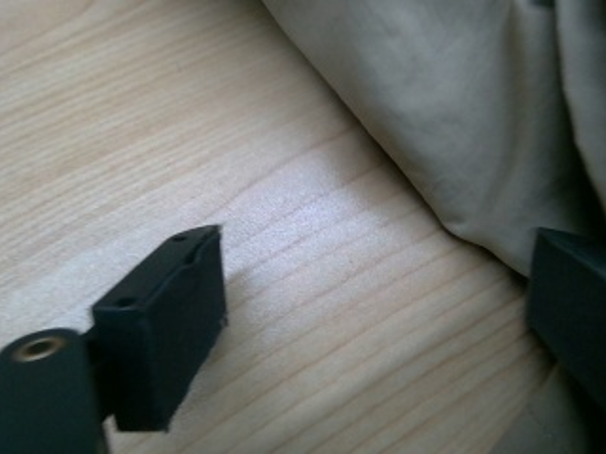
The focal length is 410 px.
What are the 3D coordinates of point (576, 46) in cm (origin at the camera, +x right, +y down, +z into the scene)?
(5.3, -3.5, 7.5)

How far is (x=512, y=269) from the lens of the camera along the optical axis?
11.1 cm

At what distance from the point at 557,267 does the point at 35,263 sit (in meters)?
0.12

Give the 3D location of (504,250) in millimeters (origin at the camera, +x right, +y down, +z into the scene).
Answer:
(47, 6, 92)

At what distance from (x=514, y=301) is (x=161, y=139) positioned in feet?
0.37

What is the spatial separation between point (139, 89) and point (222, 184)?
0.04 metres

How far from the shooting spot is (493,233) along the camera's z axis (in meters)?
0.09

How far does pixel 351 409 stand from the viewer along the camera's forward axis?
0.10 m

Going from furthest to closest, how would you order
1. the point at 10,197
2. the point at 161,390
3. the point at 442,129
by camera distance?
the point at 10,197
the point at 442,129
the point at 161,390

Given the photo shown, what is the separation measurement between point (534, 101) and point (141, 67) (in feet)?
0.39

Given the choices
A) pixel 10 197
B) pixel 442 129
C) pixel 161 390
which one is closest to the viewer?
pixel 161 390

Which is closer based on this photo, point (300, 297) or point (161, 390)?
point (161, 390)

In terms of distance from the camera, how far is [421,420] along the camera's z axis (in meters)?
0.10

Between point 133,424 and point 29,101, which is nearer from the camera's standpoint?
point 133,424

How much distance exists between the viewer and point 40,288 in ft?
0.36

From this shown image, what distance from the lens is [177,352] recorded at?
73 mm

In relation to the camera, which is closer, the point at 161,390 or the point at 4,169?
the point at 161,390

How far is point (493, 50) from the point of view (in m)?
0.09

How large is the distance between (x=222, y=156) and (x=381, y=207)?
0.05 meters

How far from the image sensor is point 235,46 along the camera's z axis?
14.1 centimetres

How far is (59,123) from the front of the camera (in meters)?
0.13

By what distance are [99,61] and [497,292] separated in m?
0.14

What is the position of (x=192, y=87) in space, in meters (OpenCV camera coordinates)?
(-0.035, -0.044, 0.134)
